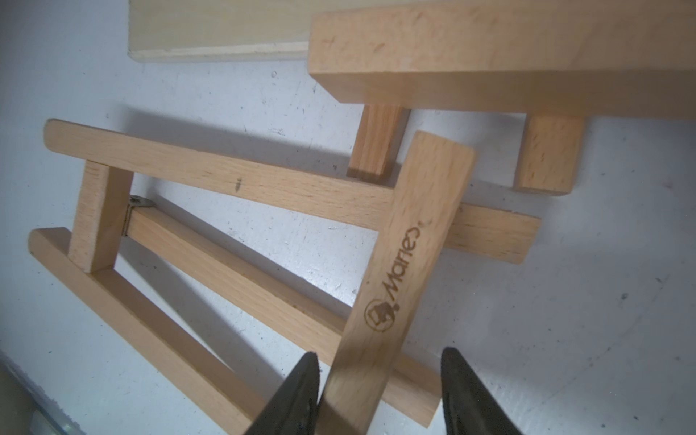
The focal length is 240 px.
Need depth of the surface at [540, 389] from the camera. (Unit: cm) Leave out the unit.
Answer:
11.0
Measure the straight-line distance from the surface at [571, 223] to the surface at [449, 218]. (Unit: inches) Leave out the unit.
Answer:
2.8
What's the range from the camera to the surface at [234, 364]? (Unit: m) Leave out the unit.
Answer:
0.156
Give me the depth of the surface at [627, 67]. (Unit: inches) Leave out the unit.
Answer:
2.5
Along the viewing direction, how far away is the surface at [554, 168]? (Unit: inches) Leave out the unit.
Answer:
3.8
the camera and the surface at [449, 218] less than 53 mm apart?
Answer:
No
